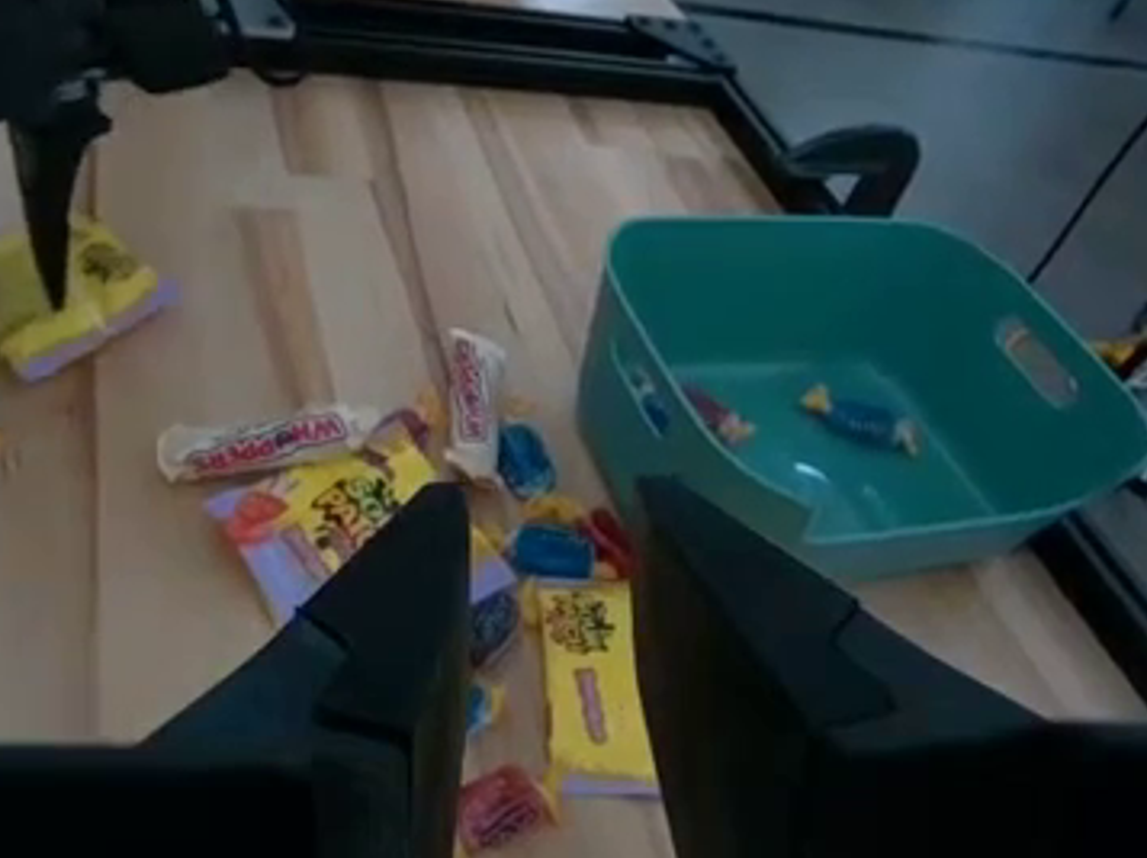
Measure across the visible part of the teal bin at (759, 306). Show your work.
True span ≈ 21.9 cm
Edge pixels: (579, 400), (1132, 400)
Span in the image = 1132 − 579 = 553 px
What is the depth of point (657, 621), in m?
0.088
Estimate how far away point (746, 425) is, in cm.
45.8
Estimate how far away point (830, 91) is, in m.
2.818
